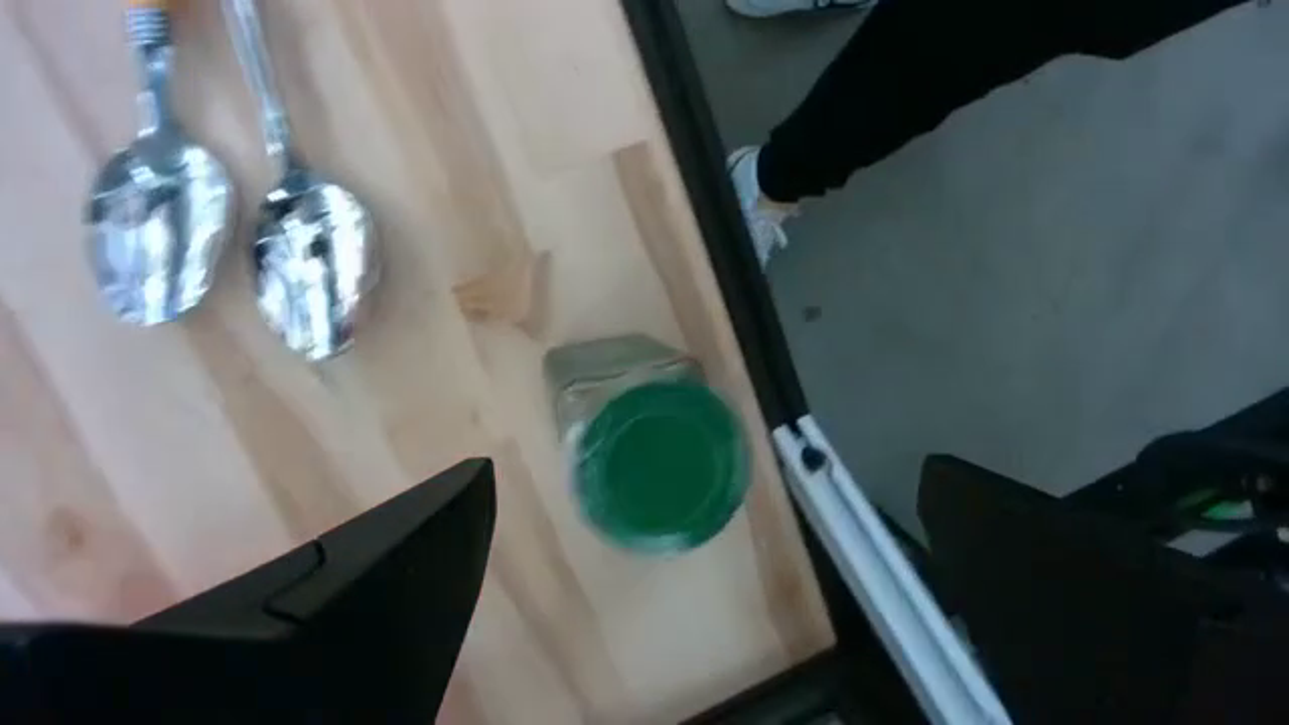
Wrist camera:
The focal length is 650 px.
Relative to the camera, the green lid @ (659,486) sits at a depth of 15.5 cm.
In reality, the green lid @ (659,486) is 4.2 cm wide.
